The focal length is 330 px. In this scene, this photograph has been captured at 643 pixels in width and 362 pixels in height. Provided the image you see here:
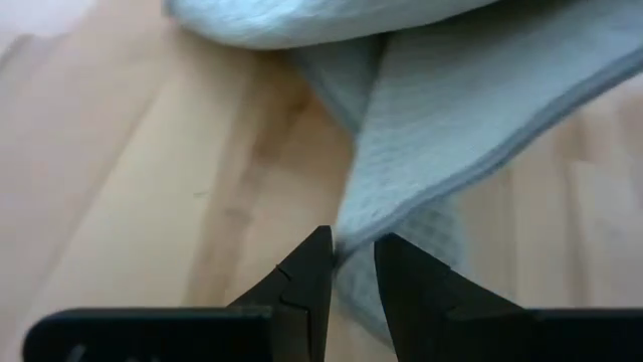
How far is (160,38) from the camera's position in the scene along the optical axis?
14.9cm

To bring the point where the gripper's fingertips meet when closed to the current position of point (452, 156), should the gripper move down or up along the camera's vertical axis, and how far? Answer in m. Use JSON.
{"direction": "up", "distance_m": 0.029}

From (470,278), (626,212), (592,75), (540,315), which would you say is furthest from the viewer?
(626,212)

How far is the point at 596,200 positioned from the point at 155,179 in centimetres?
23.0

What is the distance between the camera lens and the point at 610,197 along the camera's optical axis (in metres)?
0.189

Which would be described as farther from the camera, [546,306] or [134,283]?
[546,306]

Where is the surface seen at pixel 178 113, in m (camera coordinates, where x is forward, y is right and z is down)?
(0.137, -0.062, -0.030)

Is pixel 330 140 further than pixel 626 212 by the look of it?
No

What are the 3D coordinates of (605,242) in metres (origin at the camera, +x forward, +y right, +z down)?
(0.175, 0.153, 0.032)

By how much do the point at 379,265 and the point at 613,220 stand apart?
17.0cm

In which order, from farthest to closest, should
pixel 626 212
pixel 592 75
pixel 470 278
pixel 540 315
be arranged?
pixel 626 212
pixel 470 278
pixel 592 75
pixel 540 315

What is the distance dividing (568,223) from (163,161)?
20.2 centimetres

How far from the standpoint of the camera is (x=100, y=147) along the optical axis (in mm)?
123

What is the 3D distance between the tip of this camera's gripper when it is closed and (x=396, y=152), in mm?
38

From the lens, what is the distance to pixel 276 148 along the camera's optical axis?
143mm

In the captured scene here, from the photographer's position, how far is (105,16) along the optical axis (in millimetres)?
146

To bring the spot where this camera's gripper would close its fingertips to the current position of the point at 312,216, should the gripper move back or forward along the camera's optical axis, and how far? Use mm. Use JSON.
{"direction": "forward", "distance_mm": 26}

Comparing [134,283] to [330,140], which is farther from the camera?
[330,140]

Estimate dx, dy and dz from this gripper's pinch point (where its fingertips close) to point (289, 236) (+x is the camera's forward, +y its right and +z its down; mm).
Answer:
(20, -24, 2)

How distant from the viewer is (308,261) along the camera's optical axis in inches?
3.10

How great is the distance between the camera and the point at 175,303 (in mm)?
110

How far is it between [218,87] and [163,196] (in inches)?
2.19

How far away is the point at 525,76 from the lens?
4.33 inches

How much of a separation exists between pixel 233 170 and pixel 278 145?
23 mm

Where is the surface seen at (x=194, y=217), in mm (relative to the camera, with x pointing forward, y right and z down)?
(123, -49, 12)

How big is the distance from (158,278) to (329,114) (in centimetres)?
9.9

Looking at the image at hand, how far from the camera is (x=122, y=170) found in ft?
0.401
